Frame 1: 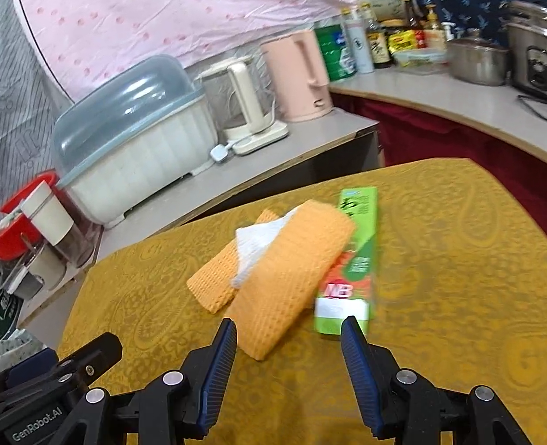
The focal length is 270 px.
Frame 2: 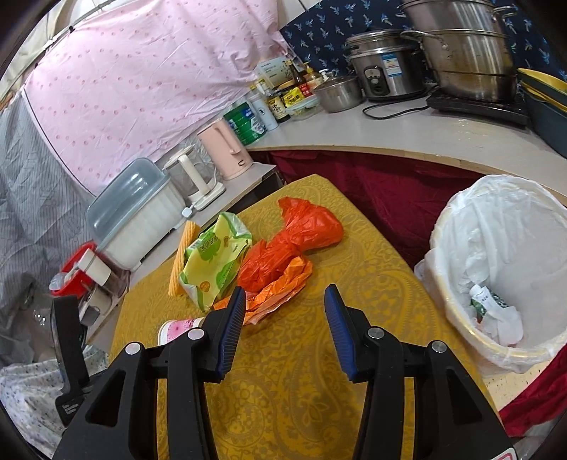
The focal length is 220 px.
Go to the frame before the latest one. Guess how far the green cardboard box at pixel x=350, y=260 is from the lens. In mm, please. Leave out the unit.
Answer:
217
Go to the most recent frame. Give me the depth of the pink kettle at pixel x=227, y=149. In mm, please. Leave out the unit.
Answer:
777
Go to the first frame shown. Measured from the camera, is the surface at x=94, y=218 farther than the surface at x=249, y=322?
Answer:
yep
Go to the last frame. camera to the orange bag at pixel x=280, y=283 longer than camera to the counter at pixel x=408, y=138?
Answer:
nope
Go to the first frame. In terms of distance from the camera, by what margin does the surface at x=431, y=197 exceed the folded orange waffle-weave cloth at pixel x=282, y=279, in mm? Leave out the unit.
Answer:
66
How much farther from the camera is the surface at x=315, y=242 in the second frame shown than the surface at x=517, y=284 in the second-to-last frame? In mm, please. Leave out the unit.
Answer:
111
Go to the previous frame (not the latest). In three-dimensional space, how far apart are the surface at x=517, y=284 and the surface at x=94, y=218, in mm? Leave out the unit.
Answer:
754
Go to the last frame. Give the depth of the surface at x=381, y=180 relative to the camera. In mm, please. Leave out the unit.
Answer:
571
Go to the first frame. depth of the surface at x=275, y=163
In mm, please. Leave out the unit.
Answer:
538
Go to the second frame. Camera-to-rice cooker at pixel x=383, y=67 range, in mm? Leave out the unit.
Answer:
470
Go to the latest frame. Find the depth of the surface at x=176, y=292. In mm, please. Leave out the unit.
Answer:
337
